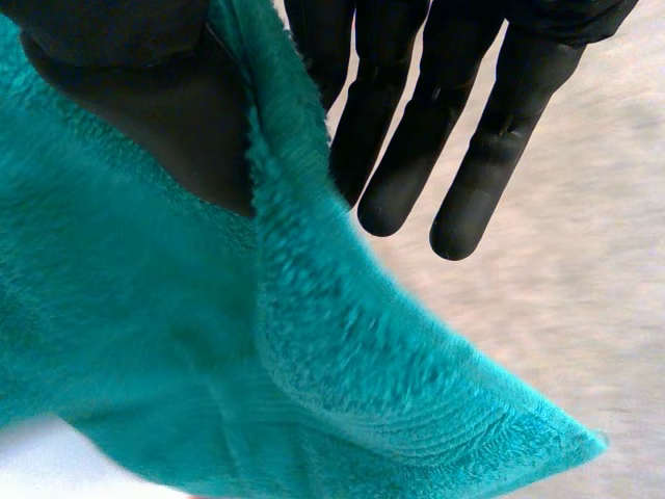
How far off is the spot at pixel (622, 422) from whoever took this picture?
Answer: ~0.606 meters
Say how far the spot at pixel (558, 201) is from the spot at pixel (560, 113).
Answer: ~0.125 meters
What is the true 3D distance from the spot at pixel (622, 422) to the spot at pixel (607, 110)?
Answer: ~0.457 meters
